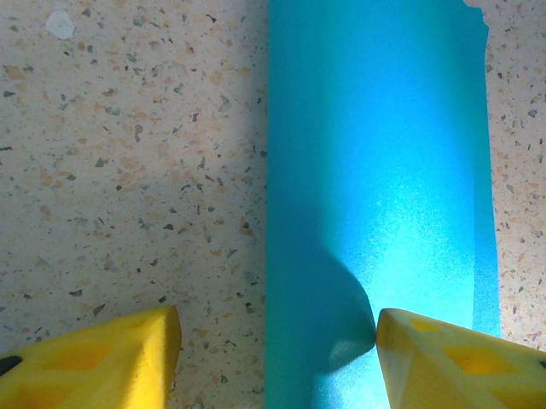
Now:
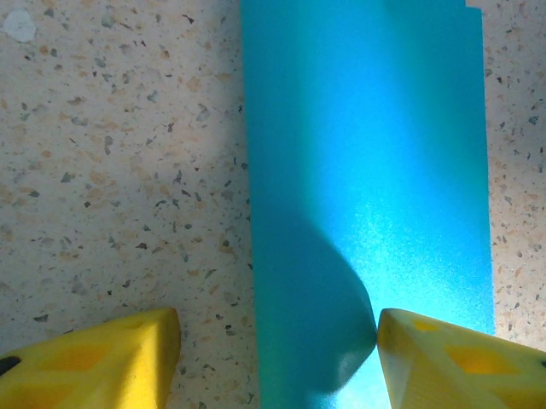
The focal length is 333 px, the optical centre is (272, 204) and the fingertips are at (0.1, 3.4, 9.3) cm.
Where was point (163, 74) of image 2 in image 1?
[188, 68]
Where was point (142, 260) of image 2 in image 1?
[168, 240]
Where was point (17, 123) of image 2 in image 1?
[56, 112]
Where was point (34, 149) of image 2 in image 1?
[72, 136]
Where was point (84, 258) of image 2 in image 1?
[116, 237]
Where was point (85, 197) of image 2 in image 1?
[117, 181]
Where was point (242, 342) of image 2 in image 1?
[261, 319]
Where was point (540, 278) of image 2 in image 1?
[542, 263]
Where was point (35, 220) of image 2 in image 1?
[71, 201]
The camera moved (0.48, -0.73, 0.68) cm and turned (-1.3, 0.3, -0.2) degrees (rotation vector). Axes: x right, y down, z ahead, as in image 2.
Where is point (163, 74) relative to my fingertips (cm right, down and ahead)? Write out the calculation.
In image 1: (188, 68)
Lens distortion: small
Corrected for the turn = (188, 68) rotated by (1.3, -0.3, 0.2) degrees = (186, 59)
Parallax in x = 186 - 163 = 23 px
Pixels from centre = 186 - 272 = -86 px
Depth = (focal length × move right - pixels from centre × move ahead) / parallax = (333 × 0.48 - (-86) × 0.68) / 23 = (159.84 - (-58.48)) / 23 = 218.32 / 23 = 9.5 cm
Right of the camera = (x - centre x) × depth / focal length = (163 - 272) × 9.5 / 333 = -3.1 cm
Down from the camera = (y - centre y) × depth / focal length = (74 - 204) × 9.5 / 333 = -3.7 cm
Offset = (right, down, depth) - fingertips = (-3.1, -3.7, 9.5) - (0.1, 3.4, 9.3) = (-3.2, -7.1, 0.2) cm
Between the fingers? no
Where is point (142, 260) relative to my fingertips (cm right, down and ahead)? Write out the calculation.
In image 1: (168, 240)
Lens distortion: small
Corrected for the turn = (168, 240) rotated by (1.3, -0.3, 0.2) degrees = (166, 232)
Parallax in y = 232 - 260 = -28 px
Pixels from centre = 232 - 204 = 28 px
Depth = (focal length × move down - pixels from centre × move ahead) / parallax = (333 × (-0.73) - 28 × 0.68) / (-28) = (-243.09 - 19.04) / (-28) = -262.13 / (-28) = 9.4 cm
Right of the camera = (x - centre x) × depth / focal length = (142 - 272) × 9.4 / 333 = -3.7 cm
Down from the camera = (y - centre y) × depth / focal length = (260 - 204) × 9.4 / 333 = 1.6 cm
Offset = (right, down, depth) - fingertips = (-3.7, 1.6, 9.4) - (0.1, 3.4, 9.3) = (-3.8, -1.8, 0.1) cm
Between the fingers? maybe
